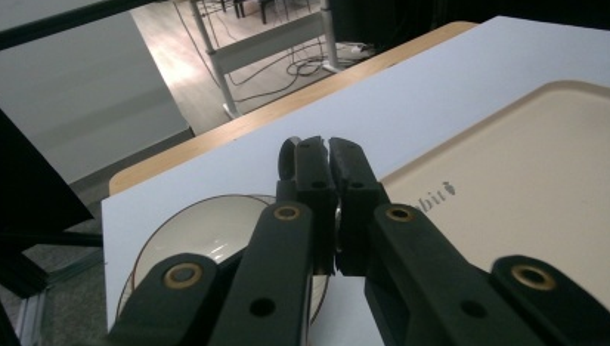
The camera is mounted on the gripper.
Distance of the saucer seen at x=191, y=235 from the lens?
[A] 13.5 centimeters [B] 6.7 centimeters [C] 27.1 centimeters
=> [C] 27.1 centimeters
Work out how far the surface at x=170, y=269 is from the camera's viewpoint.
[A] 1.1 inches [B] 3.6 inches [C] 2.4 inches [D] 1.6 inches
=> [C] 2.4 inches
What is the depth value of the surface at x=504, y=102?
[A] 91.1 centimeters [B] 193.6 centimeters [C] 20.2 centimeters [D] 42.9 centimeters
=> [D] 42.9 centimeters
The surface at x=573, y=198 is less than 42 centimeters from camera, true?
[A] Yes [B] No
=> [A] Yes
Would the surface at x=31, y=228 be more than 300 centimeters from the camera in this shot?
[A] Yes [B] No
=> [B] No
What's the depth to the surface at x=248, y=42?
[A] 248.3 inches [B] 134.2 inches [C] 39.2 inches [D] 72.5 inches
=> [D] 72.5 inches
